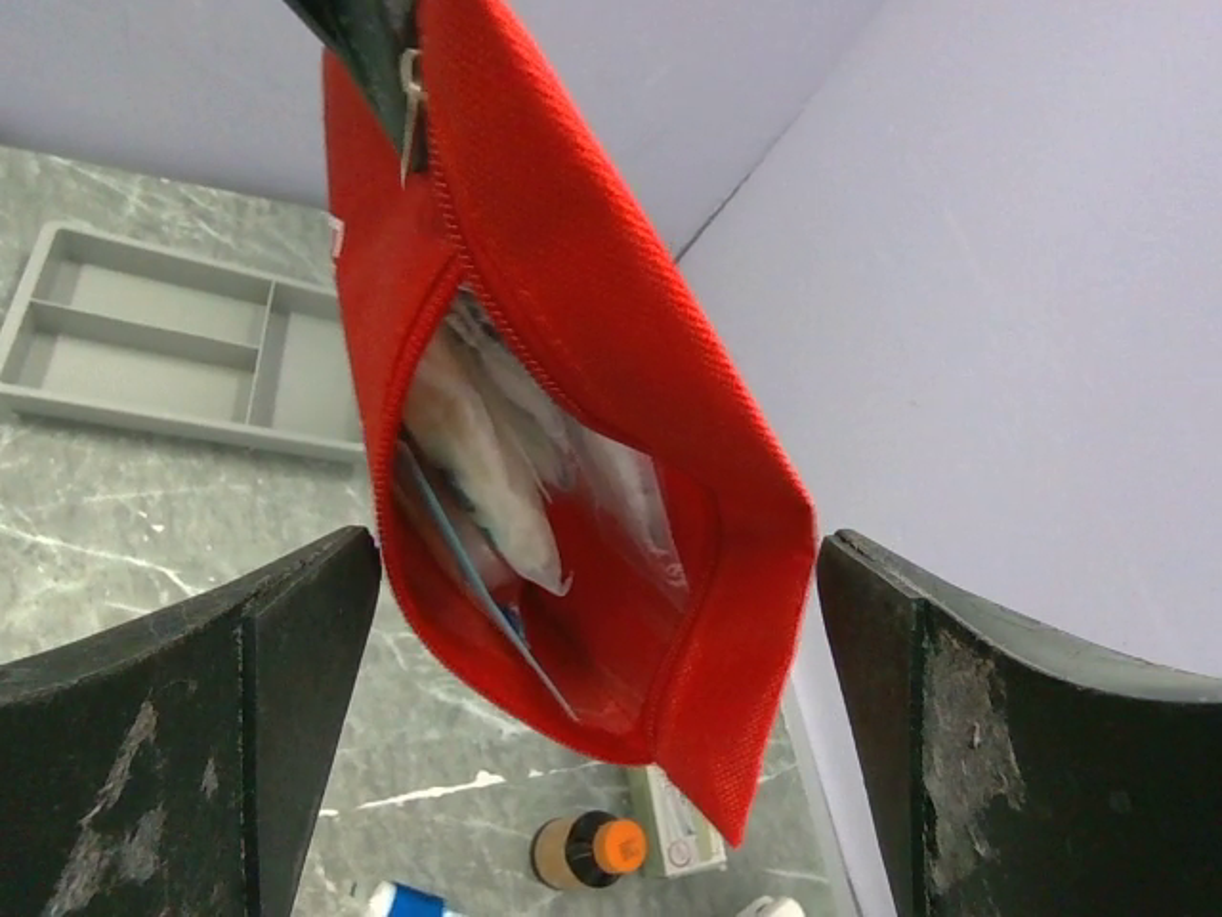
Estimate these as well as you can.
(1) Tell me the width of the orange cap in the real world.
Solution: A grasp on the orange cap requires a jaw opening of about 0.032 meters.
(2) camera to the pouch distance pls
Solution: The pouch lies at roughly 0.112 meters from the camera.
